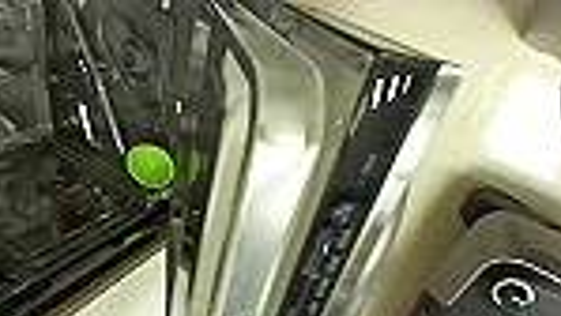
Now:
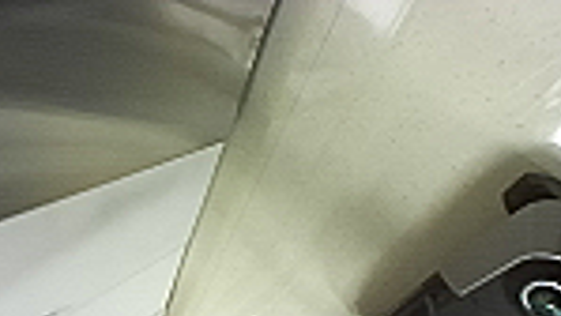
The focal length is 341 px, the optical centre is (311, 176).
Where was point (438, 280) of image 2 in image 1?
[427, 296]
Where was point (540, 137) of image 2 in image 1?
[474, 156]
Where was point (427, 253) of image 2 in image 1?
[412, 273]
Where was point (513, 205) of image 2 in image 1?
[469, 220]
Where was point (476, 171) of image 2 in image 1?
[433, 195]
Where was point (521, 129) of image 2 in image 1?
[459, 155]
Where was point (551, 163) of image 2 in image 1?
[489, 177]
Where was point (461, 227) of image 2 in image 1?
[434, 244]
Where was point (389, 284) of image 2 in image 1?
[387, 308]
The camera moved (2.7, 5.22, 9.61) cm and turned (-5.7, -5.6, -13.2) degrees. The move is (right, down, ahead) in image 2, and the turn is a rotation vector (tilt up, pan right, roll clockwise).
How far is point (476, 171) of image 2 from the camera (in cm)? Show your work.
In image 1: (433, 195)
Lens distortion: small
Without the rotation = (433, 195) rotated by (5.7, 5.6, 13.2) degrees = (467, 194)
Disparity in y = 194 - 171 = 23 px
Pixels from centre = 194 - 176 = 18 px
Depth = (focal length * move down - pixels from centre * move ahead) / disparity = (341 * 5.22 - 18 * 9.61) / 23 = (1780.02 - 172.98) / 23 = 1607.04 / 23 = 69.9 cm
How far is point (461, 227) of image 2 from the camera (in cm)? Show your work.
In image 1: (434, 244)
Lens distortion: small
Without the rotation = (434, 244) rotated by (5.7, 5.6, 13.2) degrees = (454, 242)
Disparity in y = 242 - 227 = 15 px
Pixels from centre = 242 - 176 = 66 px
Depth = (focal length * move down - pixels from centre * move ahead) / disparity = (341 * 5.22 - 66 * 9.61) / 15 = (1780.02 - 634.26) / 15 = 1145.76 / 15 = 76.4 cm
